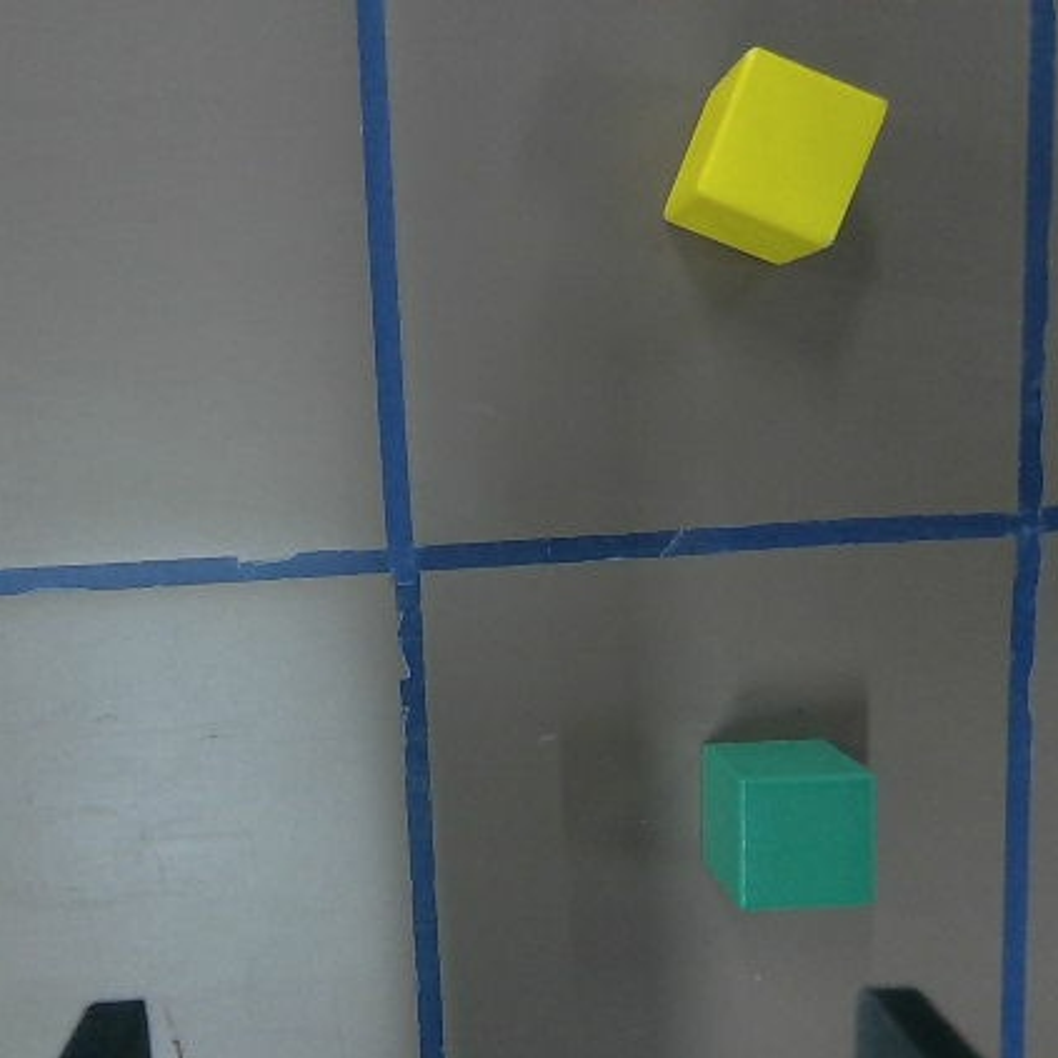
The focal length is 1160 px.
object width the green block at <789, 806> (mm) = 62
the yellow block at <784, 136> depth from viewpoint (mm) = 378
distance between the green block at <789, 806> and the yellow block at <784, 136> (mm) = 227
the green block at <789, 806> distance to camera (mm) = 410
